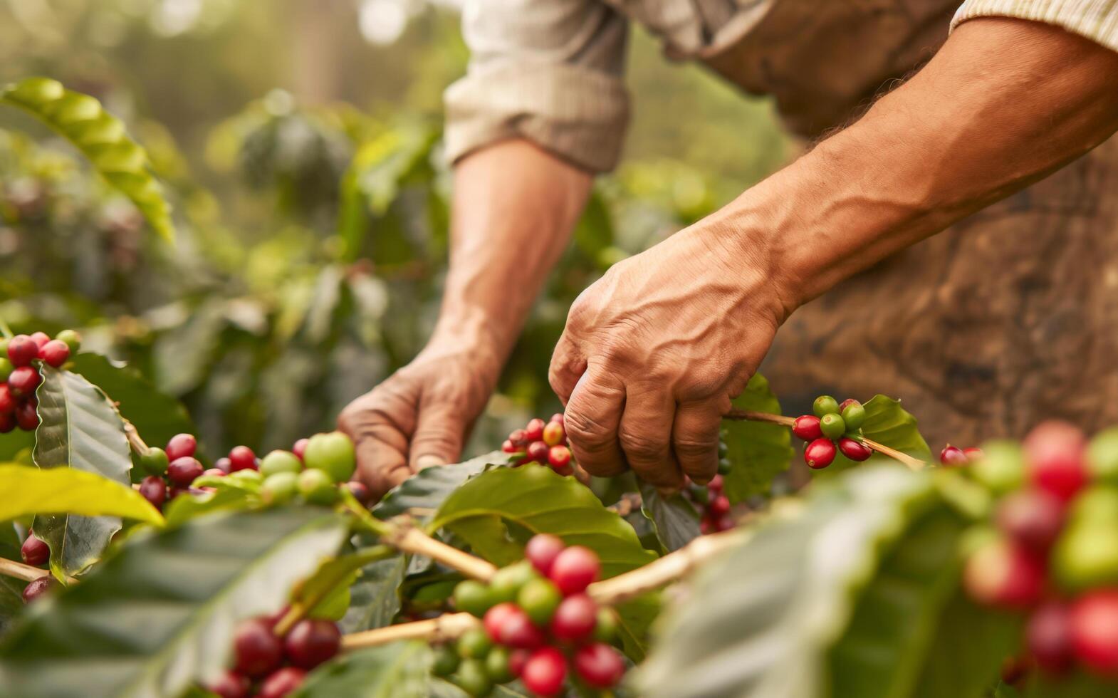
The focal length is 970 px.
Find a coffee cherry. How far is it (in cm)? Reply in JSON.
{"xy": [1057, 459], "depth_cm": 20.7}
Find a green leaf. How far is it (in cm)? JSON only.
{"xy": [82, 451], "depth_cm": 37.8}
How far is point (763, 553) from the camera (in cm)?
22.3
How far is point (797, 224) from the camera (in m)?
0.426
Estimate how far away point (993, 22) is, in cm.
39.8
